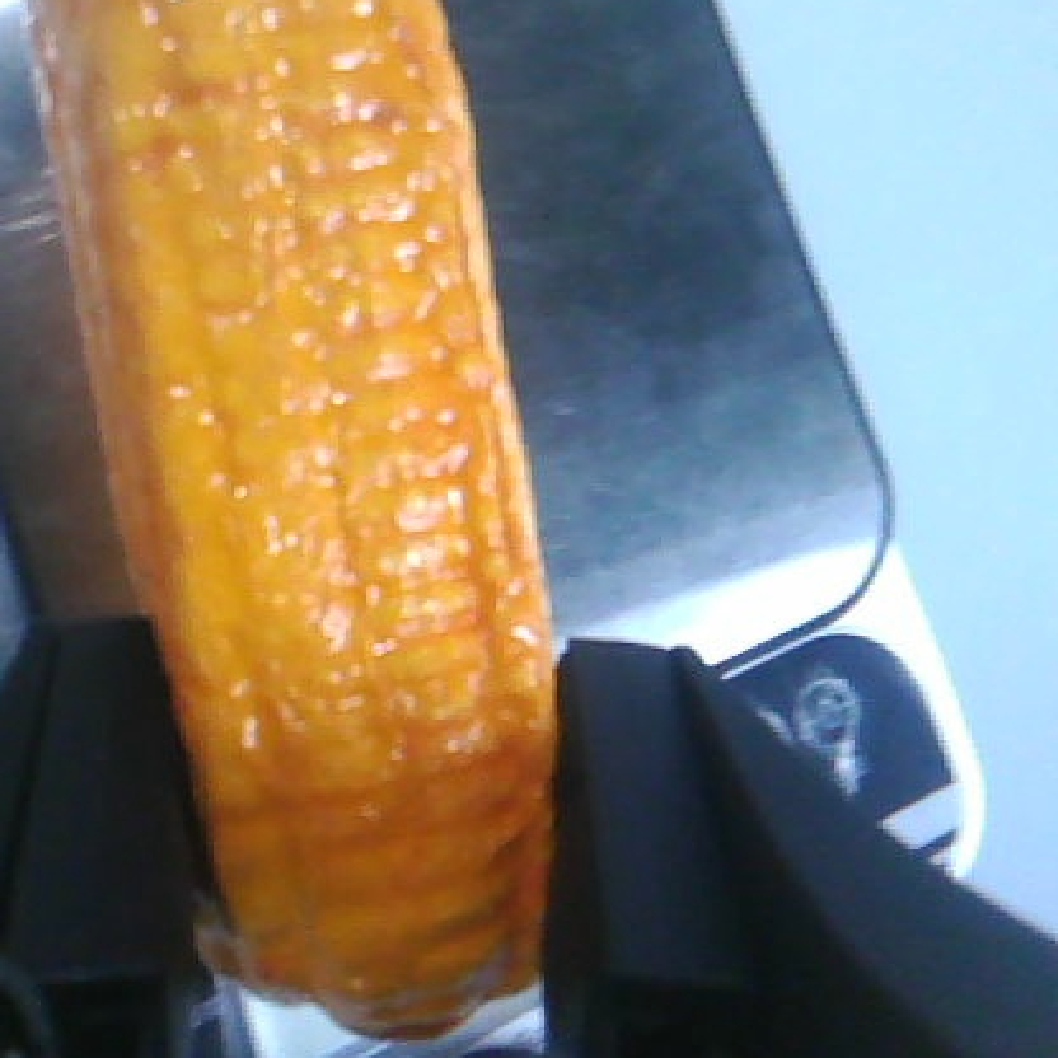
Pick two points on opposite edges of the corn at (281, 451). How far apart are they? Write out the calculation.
True size ≈ 3.5 cm
Edge pixels: (107, 482), (518, 410)
Apparent size = sqrt((518 - 107)^2 + (482 - 410)^2) = 417 px
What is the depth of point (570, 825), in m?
0.092
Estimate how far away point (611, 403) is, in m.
0.199
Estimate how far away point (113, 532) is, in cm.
17.5
